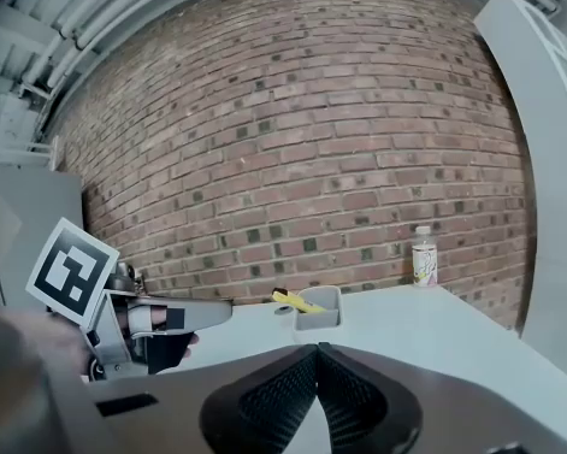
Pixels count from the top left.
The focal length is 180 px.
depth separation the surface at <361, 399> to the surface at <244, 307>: 53 centimetres
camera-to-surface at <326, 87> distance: 54 centimetres
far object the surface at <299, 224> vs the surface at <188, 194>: the surface at <188, 194>
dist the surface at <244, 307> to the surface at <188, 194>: 45 centimetres
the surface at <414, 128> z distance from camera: 47 centimetres
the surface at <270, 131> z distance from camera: 58 centimetres
